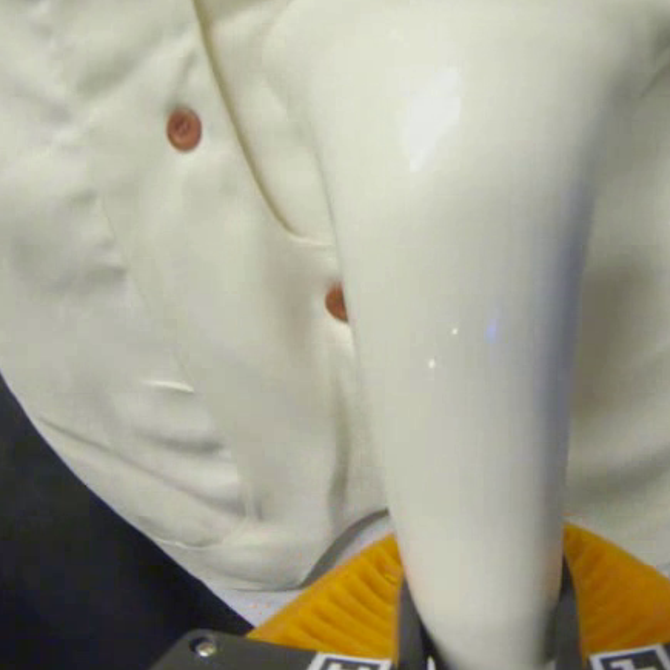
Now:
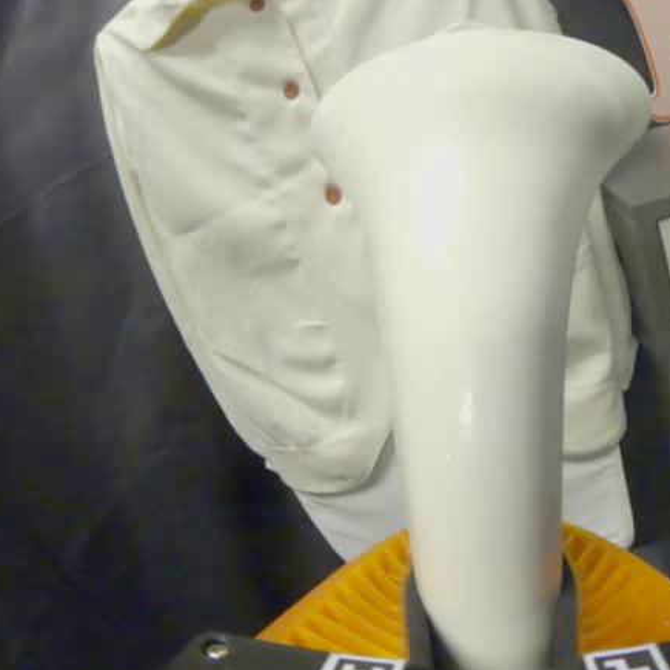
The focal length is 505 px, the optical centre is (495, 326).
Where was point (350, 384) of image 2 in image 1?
[248, 481]
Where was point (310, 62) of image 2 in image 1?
out of view
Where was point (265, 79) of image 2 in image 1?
out of view
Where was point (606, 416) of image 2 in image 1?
out of view
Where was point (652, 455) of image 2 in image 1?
out of view
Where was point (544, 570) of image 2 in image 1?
on the gripper
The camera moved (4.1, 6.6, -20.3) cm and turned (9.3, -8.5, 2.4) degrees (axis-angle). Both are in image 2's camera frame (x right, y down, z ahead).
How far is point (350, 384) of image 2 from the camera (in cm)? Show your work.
Same point in image 1: (248, 481)
Lens distortion: too large to triangulate
Depth ~ 40.9 cm
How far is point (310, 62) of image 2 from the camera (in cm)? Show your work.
Same point in image 1: out of view, so can't triangulate
Depth ~ 30.3 cm
